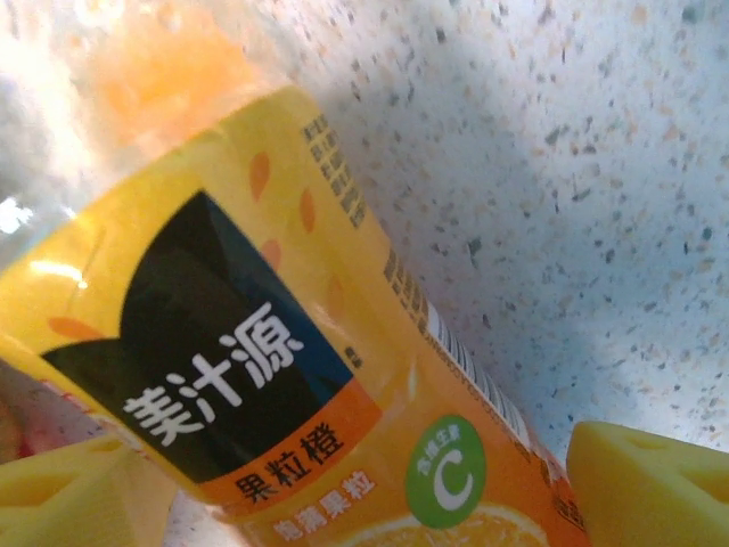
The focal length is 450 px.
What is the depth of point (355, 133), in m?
0.103
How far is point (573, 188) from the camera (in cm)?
10.7
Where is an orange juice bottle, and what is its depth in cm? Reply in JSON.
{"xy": [206, 285], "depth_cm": 5.7}
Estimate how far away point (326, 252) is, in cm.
6.5
